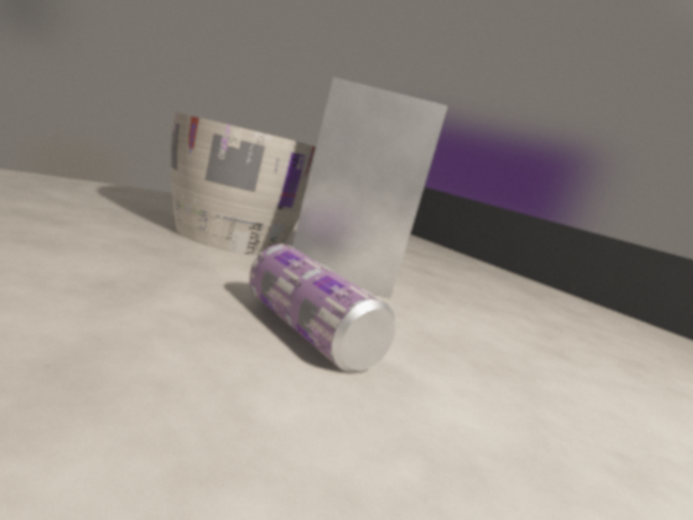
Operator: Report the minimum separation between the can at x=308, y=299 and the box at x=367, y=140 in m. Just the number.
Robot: 0.09
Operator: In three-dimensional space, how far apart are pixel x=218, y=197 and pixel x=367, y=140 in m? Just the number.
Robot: 0.17
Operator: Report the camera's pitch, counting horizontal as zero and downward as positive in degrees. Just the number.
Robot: 12
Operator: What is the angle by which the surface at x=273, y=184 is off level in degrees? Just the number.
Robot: 82
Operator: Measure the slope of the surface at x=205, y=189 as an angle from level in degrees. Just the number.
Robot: 79
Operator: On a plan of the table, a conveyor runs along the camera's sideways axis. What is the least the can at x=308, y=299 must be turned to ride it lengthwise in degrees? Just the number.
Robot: 53
